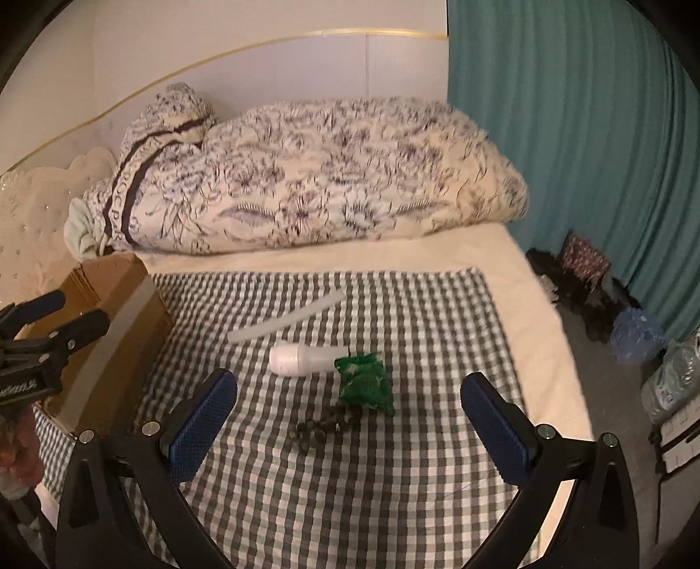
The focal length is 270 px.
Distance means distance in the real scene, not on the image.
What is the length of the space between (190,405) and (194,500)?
0.262 meters

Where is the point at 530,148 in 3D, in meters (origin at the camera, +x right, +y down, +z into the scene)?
(0.872, -0.706, 0.950)

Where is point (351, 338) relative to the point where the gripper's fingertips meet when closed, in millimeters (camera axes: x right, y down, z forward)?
(0, 26, 240)

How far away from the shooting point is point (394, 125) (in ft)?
1.868

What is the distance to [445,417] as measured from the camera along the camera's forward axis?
0.897ft

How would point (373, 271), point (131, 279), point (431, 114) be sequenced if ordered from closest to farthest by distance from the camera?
point (131, 279)
point (373, 271)
point (431, 114)

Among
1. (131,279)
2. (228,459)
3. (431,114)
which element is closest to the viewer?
(228,459)

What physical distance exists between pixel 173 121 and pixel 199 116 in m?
0.145

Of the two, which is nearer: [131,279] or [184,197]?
[131,279]

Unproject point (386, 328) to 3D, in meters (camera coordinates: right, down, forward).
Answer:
(0.050, 0.048, 0.374)

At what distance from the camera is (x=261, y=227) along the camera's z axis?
50.3 cm

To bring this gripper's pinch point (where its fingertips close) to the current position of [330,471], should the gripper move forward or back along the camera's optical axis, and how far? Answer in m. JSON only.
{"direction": "forward", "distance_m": 0.112}

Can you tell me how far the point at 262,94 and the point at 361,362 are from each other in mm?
1204

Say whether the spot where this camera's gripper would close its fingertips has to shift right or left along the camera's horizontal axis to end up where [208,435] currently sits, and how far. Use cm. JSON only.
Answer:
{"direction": "left", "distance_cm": 5.1}

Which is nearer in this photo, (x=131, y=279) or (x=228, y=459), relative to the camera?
(x=228, y=459)

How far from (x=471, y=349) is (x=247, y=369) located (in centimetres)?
30.7

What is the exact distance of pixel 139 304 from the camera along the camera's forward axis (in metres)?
0.311

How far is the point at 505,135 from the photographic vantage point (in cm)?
94.2

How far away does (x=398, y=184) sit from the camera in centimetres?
50.8

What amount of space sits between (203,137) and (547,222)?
172.6 cm

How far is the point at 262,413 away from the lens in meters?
0.296

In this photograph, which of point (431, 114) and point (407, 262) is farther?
point (431, 114)

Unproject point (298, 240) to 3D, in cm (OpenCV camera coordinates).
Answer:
(-10.2, -10.5, 52.3)

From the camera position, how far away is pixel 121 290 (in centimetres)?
27.4

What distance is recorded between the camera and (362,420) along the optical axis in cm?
28.6

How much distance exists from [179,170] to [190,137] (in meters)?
0.280

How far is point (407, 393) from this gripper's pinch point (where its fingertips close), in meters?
0.204
